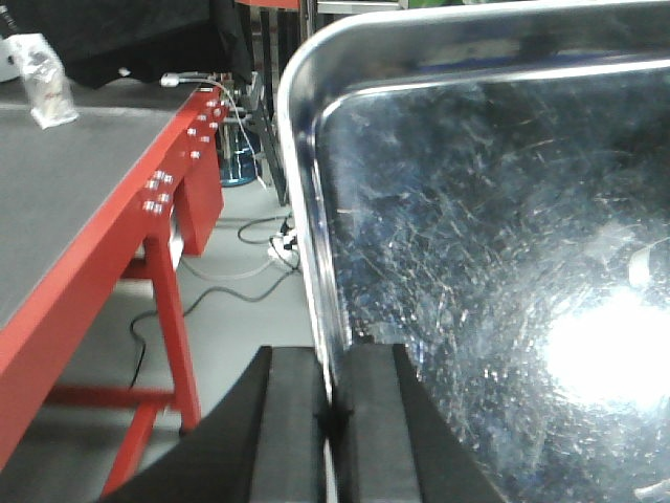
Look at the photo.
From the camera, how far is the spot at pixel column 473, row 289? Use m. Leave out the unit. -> 0.162
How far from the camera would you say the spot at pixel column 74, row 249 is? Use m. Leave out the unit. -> 0.646
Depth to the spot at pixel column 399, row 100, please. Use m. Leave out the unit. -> 0.167
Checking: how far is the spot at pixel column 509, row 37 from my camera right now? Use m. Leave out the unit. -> 0.180
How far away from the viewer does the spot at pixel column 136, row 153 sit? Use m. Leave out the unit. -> 0.868
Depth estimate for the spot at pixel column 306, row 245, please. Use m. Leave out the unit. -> 0.142
